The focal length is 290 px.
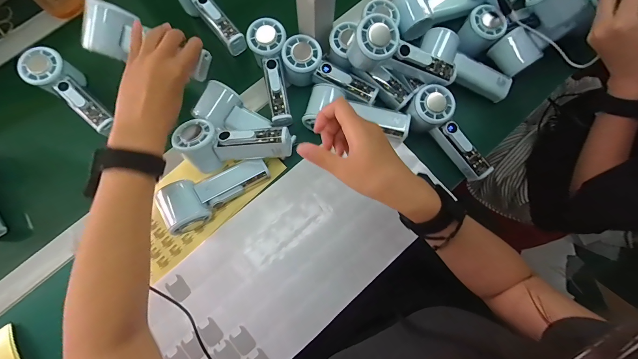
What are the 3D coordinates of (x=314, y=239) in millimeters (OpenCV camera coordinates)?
(-7, 87, 414)

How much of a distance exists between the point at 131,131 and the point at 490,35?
50.2 centimetres

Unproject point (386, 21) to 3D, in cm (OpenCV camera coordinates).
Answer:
(8.7, -20.4, 36.8)

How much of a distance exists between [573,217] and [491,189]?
0.530 ft

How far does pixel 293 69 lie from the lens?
0.419 metres

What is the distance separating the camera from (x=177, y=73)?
1.072ft

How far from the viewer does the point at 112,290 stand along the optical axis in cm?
26.3

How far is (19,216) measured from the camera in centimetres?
45.6

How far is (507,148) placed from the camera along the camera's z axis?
2.106ft

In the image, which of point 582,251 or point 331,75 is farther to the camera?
point 582,251

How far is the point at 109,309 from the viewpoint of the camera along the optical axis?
0.835ft

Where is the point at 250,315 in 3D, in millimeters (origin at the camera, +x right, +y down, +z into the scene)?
(-93, 185, 388)

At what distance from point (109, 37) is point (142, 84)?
0.348ft

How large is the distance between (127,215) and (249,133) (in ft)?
0.559

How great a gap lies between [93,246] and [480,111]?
1.856ft

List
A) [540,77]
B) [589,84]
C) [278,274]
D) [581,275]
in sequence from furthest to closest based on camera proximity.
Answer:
[581,275], [589,84], [540,77], [278,274]

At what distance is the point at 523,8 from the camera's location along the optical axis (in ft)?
1.451

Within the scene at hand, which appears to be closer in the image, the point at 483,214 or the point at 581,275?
the point at 483,214

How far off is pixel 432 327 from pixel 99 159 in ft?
1.260

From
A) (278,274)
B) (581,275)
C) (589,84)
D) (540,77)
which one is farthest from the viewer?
(581,275)

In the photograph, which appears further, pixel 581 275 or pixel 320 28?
pixel 581 275

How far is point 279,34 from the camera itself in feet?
1.398

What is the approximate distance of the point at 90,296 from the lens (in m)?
0.251
